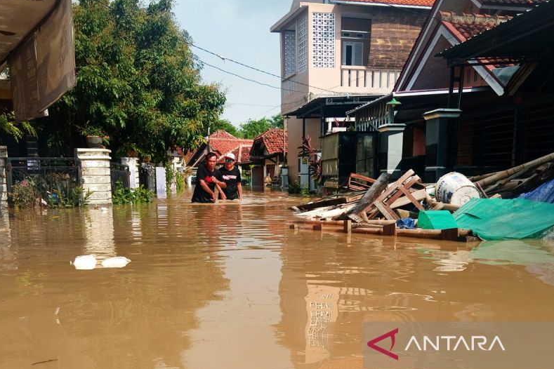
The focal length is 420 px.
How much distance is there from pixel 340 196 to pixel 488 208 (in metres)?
3.64

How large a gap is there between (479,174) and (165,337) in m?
8.65

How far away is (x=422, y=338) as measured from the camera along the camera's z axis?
7.82 ft

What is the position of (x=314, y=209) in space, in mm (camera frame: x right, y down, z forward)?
(803, 528, 8993)

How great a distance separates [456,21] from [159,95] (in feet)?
33.4

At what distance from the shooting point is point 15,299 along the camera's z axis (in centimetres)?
310

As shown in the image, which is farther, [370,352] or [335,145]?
[335,145]

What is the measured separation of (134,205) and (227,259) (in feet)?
30.7

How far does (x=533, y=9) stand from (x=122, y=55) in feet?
37.6

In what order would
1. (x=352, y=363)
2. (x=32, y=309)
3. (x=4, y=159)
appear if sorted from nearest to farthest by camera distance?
1. (x=352, y=363)
2. (x=32, y=309)
3. (x=4, y=159)

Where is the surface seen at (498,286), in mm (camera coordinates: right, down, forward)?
(1741, 804, 3342)

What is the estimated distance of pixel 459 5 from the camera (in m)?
13.5

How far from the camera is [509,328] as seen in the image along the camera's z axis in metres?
2.51

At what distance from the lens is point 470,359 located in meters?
2.14

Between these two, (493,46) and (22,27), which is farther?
(493,46)

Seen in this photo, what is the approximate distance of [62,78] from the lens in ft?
17.3

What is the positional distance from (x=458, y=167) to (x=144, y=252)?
275 inches

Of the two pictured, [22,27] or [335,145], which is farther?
[335,145]

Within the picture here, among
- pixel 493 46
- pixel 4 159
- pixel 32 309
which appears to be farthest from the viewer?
pixel 4 159

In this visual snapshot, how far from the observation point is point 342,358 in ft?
7.07

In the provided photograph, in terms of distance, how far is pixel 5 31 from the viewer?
6.19 m

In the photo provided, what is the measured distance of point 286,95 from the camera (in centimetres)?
2252

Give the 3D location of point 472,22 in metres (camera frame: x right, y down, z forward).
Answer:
(5.56, -4.60, 12.04)
